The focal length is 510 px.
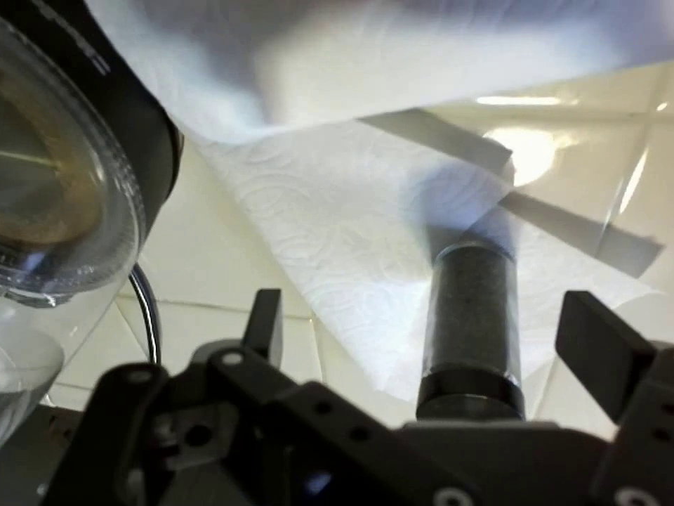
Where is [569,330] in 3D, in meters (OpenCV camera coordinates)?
(0.069, 0.023, 0.156)

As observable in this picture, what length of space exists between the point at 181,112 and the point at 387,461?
0.157 metres

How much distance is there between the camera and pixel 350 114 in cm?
17.0

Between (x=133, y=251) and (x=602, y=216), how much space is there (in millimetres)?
213

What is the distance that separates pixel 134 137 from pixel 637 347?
0.183 meters

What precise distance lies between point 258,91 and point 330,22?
0.039 meters

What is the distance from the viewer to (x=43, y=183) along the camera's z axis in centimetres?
22.1

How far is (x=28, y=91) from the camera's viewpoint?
0.182 metres

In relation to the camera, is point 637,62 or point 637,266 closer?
point 637,62

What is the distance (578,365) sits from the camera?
0.151 meters

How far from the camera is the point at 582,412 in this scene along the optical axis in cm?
34.5

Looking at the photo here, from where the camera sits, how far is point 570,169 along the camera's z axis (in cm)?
22.2

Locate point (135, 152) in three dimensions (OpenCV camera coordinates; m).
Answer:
(-0.080, -0.040, 0.203)

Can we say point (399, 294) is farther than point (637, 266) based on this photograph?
Yes

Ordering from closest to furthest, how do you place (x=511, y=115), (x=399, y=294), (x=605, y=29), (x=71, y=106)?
1. (x=605, y=29)
2. (x=71, y=106)
3. (x=511, y=115)
4. (x=399, y=294)

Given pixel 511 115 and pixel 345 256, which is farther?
pixel 345 256

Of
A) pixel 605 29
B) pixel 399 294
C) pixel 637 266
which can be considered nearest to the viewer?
pixel 605 29

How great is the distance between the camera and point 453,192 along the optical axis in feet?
0.788

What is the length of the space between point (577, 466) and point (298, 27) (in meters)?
0.130

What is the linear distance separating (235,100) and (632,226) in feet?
0.598

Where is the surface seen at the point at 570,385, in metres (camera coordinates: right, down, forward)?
(0.146, 0.083, 0.327)

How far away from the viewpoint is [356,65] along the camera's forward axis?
0.504 feet

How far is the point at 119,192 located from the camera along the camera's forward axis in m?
0.209
